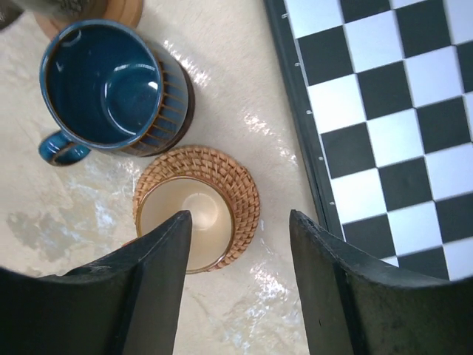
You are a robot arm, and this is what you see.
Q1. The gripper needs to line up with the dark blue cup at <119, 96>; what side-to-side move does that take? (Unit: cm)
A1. left: 9.7

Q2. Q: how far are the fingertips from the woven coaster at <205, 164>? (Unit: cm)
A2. 9.7

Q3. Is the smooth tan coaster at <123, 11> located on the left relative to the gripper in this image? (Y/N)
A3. Y

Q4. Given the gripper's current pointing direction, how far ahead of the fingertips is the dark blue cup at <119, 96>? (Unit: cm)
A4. 11.8

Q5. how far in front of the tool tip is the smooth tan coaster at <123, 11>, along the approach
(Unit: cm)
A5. 16.5

